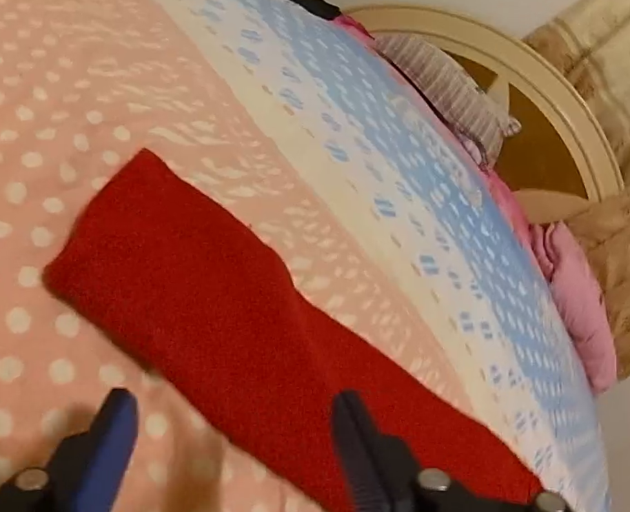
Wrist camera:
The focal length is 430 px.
What's the camera depth reading for the spot at pixel x=343, y=308? Roughly is fine.
Answer: 263 millimeters
Find the difference in distance from the camera, the spot at pixel x=544, y=340 versus the spot at pixel x=4, y=337. Roughly is fine.
Answer: 649 millimeters
Please report the distance between the lens and the spot at pixel x=424, y=174. Roughly is fine.
Answer: 656 millimeters
